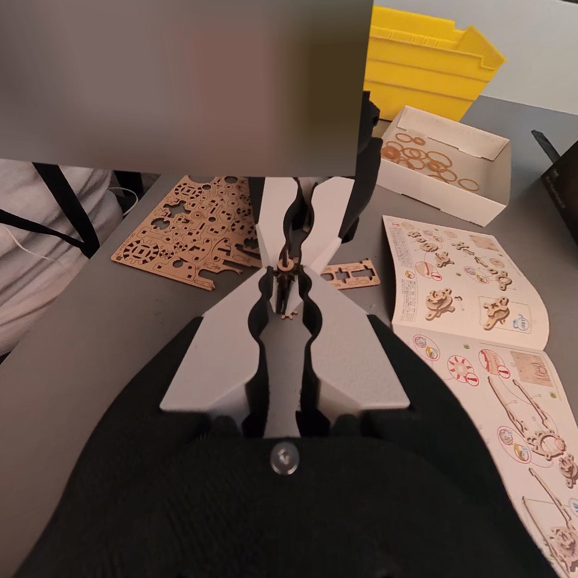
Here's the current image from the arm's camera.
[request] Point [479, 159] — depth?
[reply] approximately 0.397 m
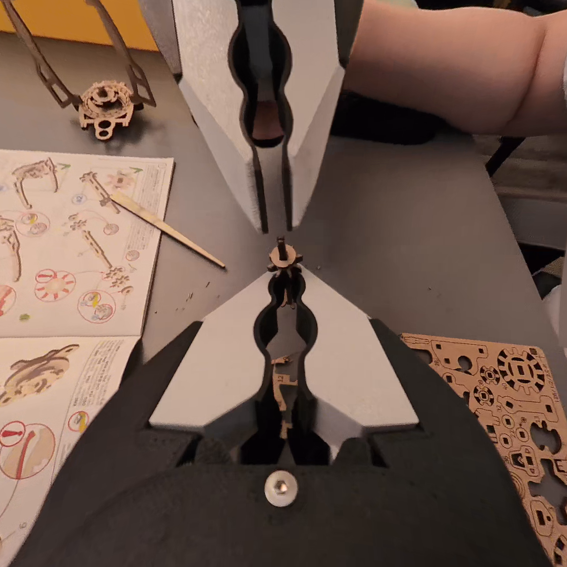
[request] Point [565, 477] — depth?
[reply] approximately 0.150 m
